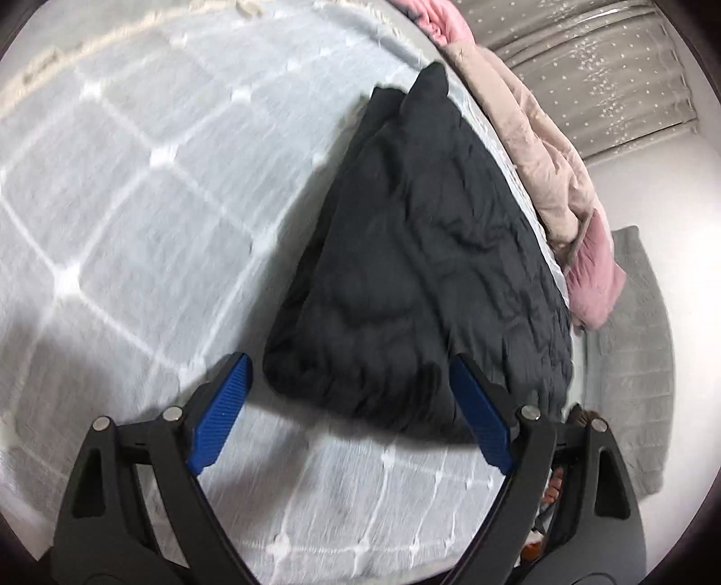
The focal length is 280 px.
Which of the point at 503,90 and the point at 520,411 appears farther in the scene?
the point at 503,90

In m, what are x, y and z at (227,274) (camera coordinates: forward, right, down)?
(0.105, -0.051, -0.006)

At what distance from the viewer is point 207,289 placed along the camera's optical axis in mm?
98

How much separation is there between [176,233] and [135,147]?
0.048 m

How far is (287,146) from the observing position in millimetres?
138

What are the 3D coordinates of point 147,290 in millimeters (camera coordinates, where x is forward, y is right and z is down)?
(81, -74, 1)

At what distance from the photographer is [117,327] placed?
7.1 cm

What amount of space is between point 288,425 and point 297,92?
19.9 cm

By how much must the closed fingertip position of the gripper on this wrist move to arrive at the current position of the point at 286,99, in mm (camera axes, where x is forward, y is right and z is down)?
(13, -41, -155)

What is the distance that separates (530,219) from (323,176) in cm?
68.0

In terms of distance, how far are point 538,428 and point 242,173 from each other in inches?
6.15

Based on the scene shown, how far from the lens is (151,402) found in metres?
0.074

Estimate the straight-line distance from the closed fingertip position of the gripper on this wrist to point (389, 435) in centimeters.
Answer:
5.9

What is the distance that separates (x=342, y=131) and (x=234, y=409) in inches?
7.03

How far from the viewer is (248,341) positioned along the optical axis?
10.6 cm

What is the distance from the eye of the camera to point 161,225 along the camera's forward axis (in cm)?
8.8

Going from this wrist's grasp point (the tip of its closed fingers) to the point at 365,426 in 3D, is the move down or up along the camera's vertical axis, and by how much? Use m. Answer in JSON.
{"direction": "down", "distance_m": 0.040}

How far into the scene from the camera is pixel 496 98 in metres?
0.601

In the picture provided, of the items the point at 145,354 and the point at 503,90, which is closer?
the point at 145,354

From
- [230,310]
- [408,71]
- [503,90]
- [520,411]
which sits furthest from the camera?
[503,90]

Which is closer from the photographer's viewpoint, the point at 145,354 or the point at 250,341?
the point at 145,354

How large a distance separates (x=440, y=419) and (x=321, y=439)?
6.0 centimetres

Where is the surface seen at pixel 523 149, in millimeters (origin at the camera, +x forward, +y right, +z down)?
(665, 540, -435)

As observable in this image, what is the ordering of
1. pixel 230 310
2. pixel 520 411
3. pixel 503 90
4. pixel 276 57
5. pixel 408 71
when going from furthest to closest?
pixel 503 90 > pixel 408 71 > pixel 276 57 > pixel 230 310 > pixel 520 411

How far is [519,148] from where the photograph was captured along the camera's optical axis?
666 millimetres

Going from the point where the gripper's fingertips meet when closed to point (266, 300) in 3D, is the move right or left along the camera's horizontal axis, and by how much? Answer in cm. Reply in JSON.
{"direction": "left", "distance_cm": 3.6}

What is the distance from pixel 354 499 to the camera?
12.0 centimetres
